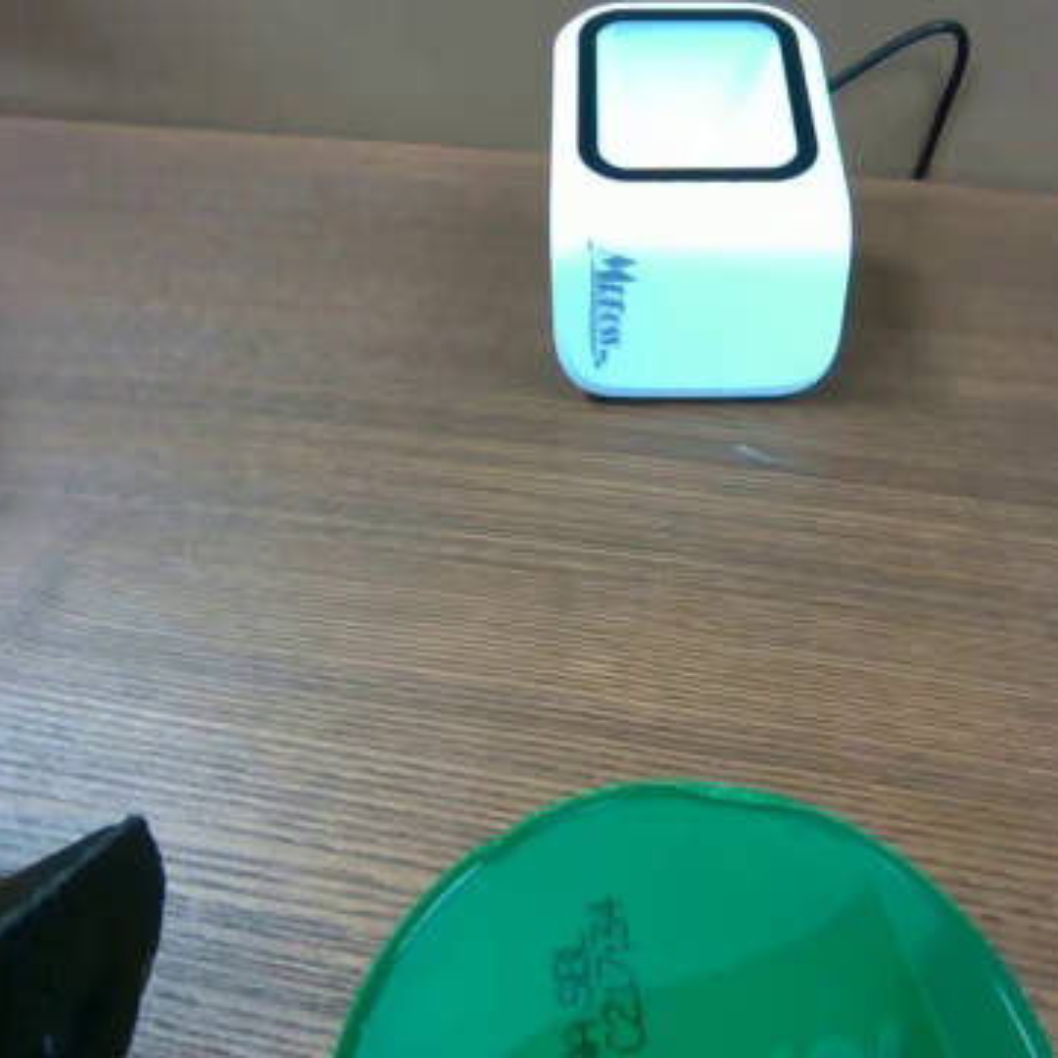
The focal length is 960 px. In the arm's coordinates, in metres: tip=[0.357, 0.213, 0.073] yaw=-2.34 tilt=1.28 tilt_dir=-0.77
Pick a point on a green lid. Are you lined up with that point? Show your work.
Green lid: pixel (677, 924)
Spot straight below the gripper: (617, 895)
Gap right in the picture ~ 0.006 m
Gap up in the picture ~ -0.003 m
Picture right, in the arm's axes = (cos(yaw), sin(yaw)) = (cos(-2.34), sin(-2.34)) = (-0.696, -0.718)
Picture up, in the arm's axes = (-sin(yaw), cos(yaw)) = (0.718, -0.696)
Move = gap right * picture right + gap up * picture up = 0.006 * (-0.696, -0.718) + (-0.003) * (0.718, -0.696) = (-0.006, -0.002) m
Target = tip + move = (0.357, 0.213) + (-0.006, -0.002) = (0.351, 0.211) m
Distance to move = sqrt((-0.006)**2 + (-0.002)**2) = 0.006 m
Lined up (within 0.02 m)? 0.006 < 0.02, so yes
